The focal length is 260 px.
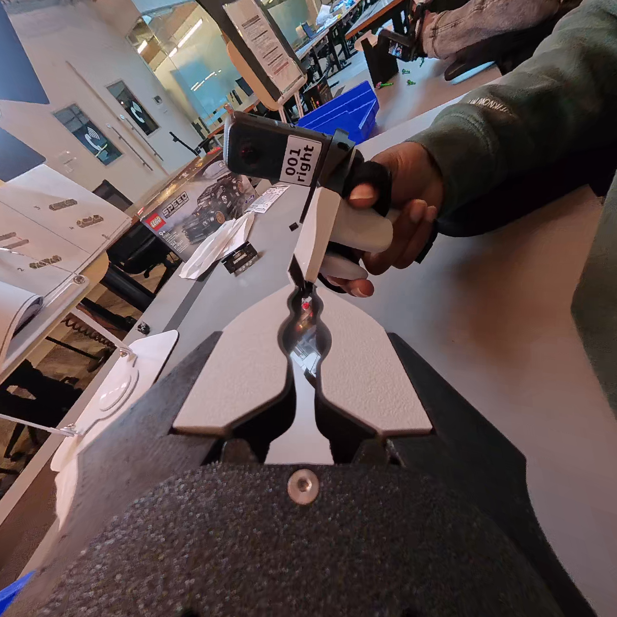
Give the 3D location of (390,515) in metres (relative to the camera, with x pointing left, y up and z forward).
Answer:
(-0.014, -0.036, 0.046)

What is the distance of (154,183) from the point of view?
4.761 meters

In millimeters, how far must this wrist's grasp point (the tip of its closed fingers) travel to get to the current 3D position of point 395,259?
100

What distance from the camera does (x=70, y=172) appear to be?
376.3 centimetres

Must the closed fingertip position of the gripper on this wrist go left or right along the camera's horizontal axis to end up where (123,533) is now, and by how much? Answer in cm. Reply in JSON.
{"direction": "left", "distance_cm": 2.9}

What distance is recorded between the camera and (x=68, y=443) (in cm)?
40.5

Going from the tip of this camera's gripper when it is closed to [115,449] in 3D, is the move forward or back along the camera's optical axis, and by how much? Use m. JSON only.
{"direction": "back", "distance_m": 0.085}

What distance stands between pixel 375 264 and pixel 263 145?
136 mm

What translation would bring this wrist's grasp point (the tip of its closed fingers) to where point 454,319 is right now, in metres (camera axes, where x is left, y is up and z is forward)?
(-0.128, -0.019, 0.081)

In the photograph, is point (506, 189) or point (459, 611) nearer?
point (459, 611)

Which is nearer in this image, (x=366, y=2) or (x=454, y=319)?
(x=454, y=319)

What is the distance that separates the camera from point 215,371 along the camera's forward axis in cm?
7.8

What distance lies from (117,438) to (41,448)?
604 millimetres

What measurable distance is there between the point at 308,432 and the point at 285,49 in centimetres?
140.2

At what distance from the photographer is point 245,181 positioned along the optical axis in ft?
2.178

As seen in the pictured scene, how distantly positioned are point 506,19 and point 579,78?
550 millimetres

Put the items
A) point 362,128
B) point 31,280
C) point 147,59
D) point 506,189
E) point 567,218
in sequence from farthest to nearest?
1. point 147,59
2. point 362,128
3. point 31,280
4. point 506,189
5. point 567,218

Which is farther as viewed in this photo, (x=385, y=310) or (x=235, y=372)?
(x=385, y=310)

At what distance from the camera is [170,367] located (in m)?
0.405

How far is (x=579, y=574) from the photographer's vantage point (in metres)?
0.119

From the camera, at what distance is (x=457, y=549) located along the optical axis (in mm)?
42

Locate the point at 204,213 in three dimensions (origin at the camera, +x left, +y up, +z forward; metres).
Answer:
(0.255, 0.233, 0.636)

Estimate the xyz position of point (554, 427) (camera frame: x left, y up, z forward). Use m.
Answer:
(-0.146, -0.070, 0.153)

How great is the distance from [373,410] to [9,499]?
0.637 metres

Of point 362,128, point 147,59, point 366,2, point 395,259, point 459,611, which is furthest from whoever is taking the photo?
point 147,59

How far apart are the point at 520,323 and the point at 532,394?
2.18 inches

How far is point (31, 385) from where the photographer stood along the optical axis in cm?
175.3
